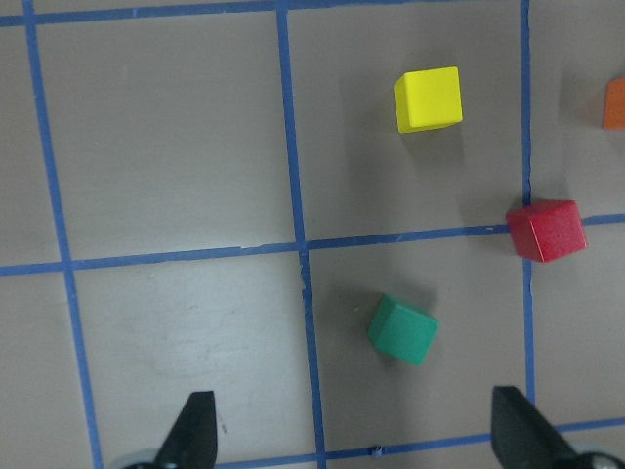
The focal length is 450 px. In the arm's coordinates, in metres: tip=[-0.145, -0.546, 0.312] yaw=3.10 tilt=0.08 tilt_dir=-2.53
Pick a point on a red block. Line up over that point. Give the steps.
Red block: at (548, 234)
Going straight down, the gripper lands at: (310, 272)
Offset right in the picture ≈ 0.228 m
Offset up in the picture ≈ 0.037 m
Picture right, in the arm's axes = (cos(yaw), sin(yaw)) = (cos(3.10), sin(3.10)) = (-0.999, 0.042)
Picture up, in the arm's axes = (-sin(yaw), cos(yaw)) = (-0.042, -0.999)
Move = offset right × picture right + offset up × picture up = 0.228 × (-0.999, 0.042) + 0.037 × (-0.042, -0.999) = (-0.229, -0.027) m
New position = tip + move = (-0.145, -0.546) + (-0.229, -0.027) = (-0.374, -0.573) m
Length of the move = √((-0.229)² + (-0.027)²) = 0.231 m
Lined up to begin with (within 0.02 m)? 0.231 ≥ 0.02, so no
